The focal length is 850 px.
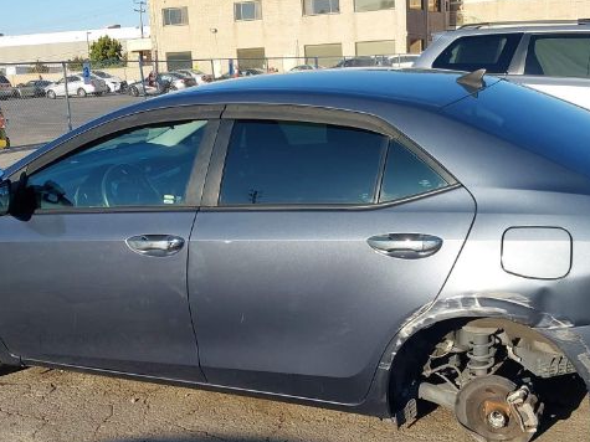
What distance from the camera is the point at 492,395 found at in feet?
11.5

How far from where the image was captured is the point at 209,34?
56806 mm

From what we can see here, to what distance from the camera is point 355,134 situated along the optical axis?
11.8 ft

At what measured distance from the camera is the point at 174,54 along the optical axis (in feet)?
191

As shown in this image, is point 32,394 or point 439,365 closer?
point 439,365

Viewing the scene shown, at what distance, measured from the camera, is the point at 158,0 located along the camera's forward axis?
5815 cm

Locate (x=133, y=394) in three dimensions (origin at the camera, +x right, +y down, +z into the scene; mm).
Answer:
(-840, 904, 4447)

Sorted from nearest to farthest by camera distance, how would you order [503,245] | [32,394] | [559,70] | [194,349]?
[503,245] < [194,349] < [32,394] < [559,70]

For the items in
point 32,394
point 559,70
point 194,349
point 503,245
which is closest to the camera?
point 503,245

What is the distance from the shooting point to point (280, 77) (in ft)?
13.7

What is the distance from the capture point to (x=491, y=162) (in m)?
3.35

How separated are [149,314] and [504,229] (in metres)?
1.63

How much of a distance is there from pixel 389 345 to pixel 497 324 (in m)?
0.44

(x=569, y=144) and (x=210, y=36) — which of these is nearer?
(x=569, y=144)

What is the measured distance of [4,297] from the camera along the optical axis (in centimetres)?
421

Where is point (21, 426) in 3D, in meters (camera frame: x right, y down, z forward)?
(-1.31, 0.99, 4.13)

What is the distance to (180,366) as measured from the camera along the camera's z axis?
385 centimetres

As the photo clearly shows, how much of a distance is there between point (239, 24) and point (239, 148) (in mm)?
53664

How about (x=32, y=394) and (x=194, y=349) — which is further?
(x=32, y=394)

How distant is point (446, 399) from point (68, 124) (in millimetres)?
18885

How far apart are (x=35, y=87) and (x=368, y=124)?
38.5m

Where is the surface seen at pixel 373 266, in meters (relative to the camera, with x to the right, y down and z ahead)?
(0.31, 0.18, 3.36)

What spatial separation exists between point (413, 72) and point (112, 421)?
90.2 inches
